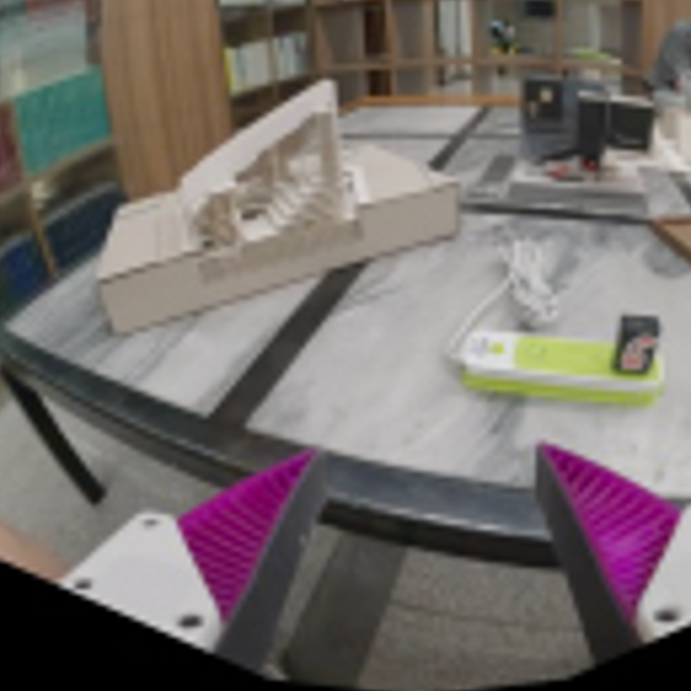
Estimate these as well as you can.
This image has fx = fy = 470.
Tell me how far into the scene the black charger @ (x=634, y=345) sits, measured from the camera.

about 13.9 inches

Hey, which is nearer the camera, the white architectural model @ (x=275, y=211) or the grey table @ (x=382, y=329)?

the grey table

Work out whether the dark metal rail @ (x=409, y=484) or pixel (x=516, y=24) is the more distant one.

pixel (x=516, y=24)

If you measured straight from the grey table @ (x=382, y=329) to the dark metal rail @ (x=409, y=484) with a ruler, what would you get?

about 8.7 inches

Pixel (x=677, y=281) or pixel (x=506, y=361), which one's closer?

pixel (x=506, y=361)

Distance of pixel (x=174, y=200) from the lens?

about 30.1 inches

